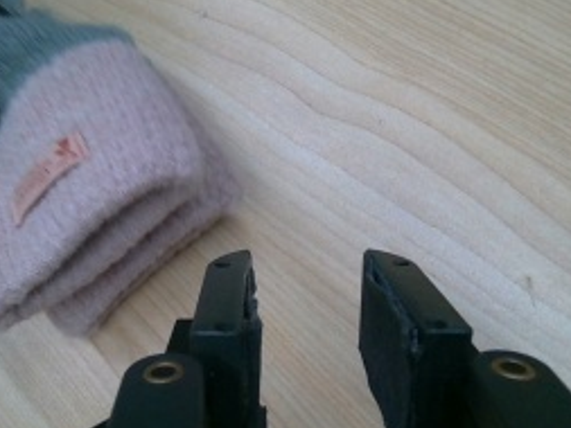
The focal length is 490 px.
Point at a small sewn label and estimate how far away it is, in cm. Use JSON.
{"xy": [68, 154], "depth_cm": 14.2}
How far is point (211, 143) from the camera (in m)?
0.184
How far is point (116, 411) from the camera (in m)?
0.061
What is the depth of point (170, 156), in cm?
14.1
